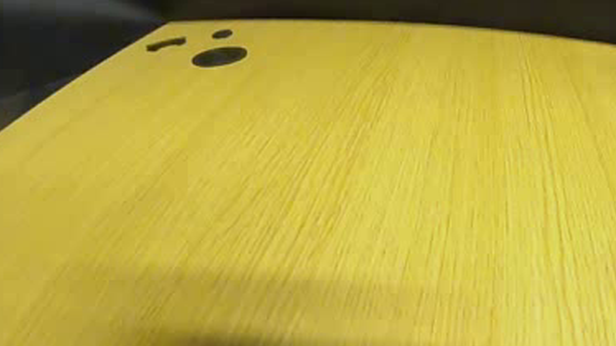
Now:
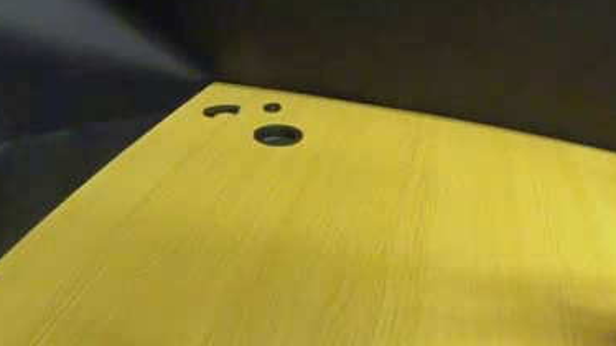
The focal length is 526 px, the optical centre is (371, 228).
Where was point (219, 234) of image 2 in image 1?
[125, 164]
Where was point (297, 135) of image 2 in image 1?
[238, 56]
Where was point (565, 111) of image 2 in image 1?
[556, 1]
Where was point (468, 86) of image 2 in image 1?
out of view
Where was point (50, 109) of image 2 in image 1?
[3, 75]
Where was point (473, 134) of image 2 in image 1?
[455, 41]
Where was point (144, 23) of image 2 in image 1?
out of view
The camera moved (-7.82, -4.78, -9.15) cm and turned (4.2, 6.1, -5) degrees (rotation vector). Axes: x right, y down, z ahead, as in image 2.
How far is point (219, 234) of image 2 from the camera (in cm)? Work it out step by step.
Same point in image 1: (125, 164)
Lens distortion: too large to triangulate
Depth ≈ 40.5 cm
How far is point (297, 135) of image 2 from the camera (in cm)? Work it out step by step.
Same point in image 1: (238, 56)
Lens distortion: too large to triangulate
Depth ≈ 57.1 cm
